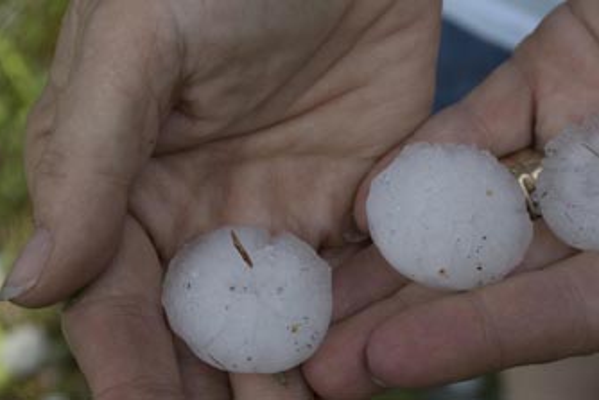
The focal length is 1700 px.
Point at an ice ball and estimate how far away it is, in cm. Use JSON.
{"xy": [248, 300], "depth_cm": 39.1}
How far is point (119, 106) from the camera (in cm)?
38.0
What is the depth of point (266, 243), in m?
0.402
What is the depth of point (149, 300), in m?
0.390
